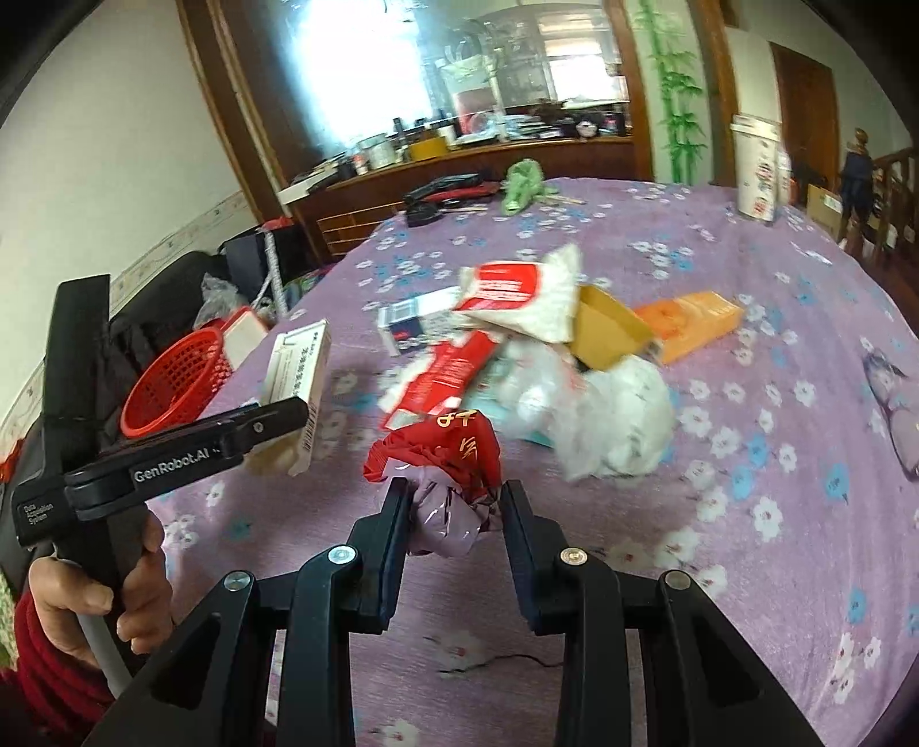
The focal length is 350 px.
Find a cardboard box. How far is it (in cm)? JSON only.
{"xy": [610, 333], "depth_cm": 19.5}
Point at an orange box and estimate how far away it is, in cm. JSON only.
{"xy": [687, 322], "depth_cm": 22.0}
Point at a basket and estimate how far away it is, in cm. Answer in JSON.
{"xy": [183, 380], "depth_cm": 46.2}
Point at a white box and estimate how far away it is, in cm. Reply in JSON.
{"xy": [423, 320], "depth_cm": 29.3}
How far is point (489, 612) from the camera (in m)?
0.150
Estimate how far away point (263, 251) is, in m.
1.050
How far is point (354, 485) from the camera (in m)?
0.226
